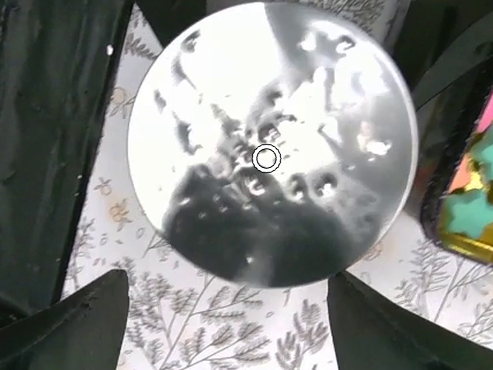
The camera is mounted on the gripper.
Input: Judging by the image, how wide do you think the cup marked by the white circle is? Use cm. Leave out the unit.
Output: 8.3
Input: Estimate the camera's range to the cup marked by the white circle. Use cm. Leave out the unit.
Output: 13.0
